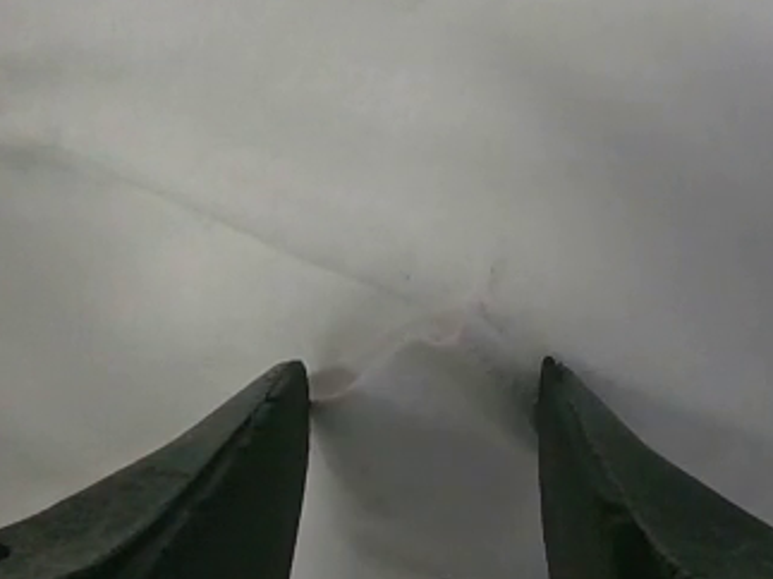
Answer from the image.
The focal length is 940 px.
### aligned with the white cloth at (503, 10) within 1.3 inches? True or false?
False.

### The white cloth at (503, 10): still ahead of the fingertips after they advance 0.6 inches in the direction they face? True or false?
True.

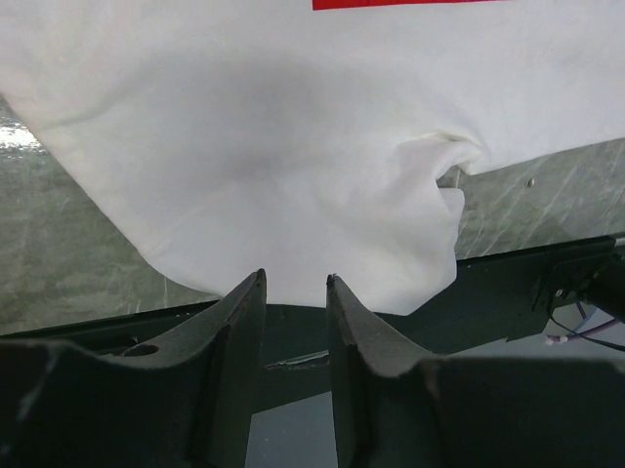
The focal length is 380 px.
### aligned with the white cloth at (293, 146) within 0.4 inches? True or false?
False.

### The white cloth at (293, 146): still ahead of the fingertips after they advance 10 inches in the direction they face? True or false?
False.

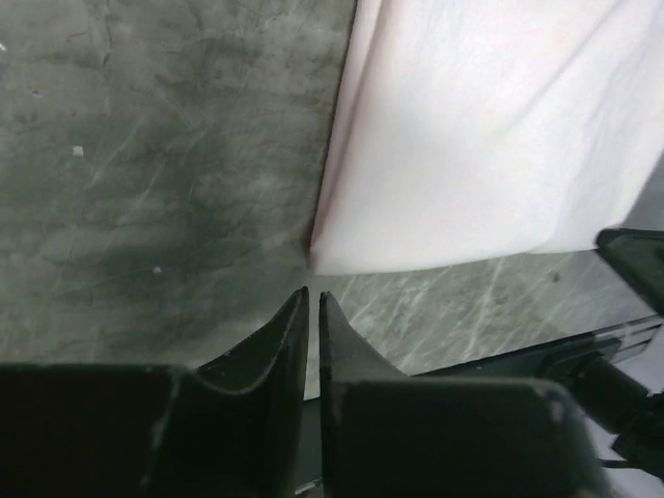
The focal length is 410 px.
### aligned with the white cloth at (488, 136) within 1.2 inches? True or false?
False.

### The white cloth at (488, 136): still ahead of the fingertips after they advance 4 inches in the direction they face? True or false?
False.

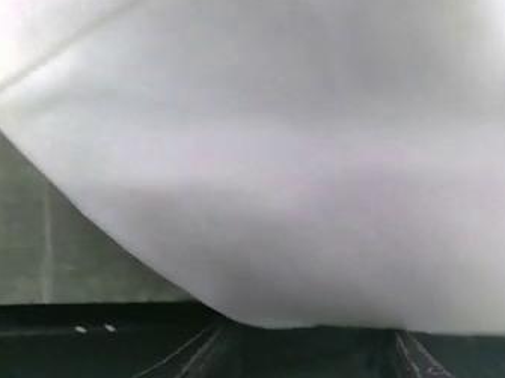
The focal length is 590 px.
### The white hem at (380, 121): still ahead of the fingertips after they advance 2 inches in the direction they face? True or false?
False.

